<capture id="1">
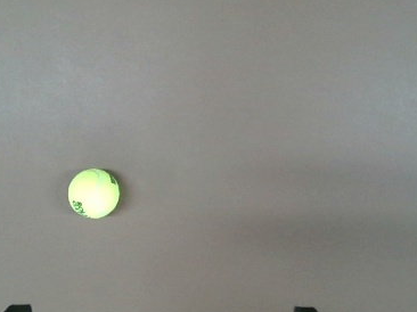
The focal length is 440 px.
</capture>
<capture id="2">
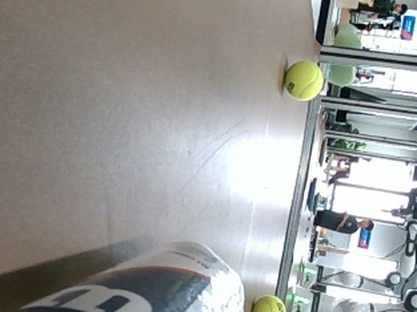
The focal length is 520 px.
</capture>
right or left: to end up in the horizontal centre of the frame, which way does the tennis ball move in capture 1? right
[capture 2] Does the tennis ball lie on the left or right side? right
